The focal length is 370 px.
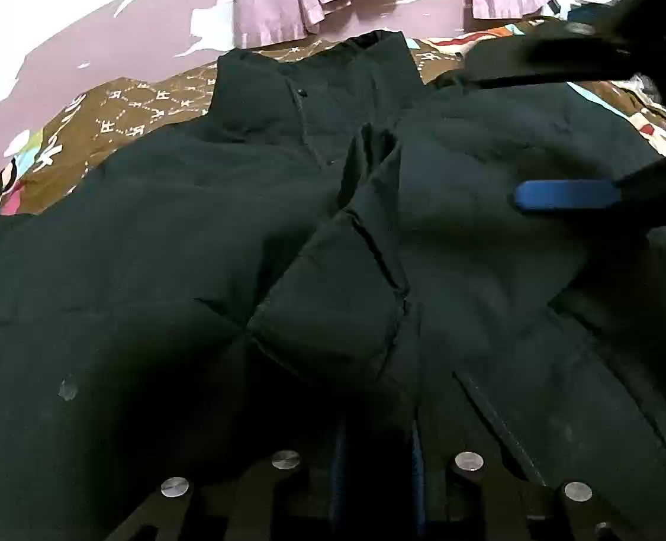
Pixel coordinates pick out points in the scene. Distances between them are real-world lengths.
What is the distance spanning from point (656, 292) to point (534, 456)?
11.6 cm

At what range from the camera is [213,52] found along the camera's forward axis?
2.847ft

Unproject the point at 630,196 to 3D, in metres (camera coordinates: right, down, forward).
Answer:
(0.141, -0.040, 0.128)

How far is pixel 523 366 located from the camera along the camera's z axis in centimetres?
13.0

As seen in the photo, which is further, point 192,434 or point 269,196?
point 269,196

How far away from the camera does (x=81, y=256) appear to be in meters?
0.186

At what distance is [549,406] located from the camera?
0.370ft

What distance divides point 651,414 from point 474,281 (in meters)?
0.104

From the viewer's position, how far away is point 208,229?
194mm

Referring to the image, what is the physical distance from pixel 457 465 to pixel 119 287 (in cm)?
17.5

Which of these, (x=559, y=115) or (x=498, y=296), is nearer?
(x=498, y=296)

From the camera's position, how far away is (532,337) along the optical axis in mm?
139

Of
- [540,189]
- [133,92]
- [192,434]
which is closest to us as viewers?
[192,434]

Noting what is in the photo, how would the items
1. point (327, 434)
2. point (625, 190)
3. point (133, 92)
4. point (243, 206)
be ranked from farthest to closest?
point (133, 92)
point (243, 206)
point (625, 190)
point (327, 434)

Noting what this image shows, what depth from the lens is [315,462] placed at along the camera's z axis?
0.237 feet

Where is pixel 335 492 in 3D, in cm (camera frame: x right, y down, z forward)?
(-0.1, 4.5, 6.4)

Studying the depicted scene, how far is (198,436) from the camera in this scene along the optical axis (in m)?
0.107

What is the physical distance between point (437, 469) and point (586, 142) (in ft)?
0.958

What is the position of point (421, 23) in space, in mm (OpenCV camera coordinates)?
(259, -815, 959)

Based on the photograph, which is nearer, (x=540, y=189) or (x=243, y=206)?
(x=540, y=189)

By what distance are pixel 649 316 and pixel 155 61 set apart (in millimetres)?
1152

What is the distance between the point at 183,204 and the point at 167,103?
1.707ft

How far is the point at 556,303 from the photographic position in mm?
149
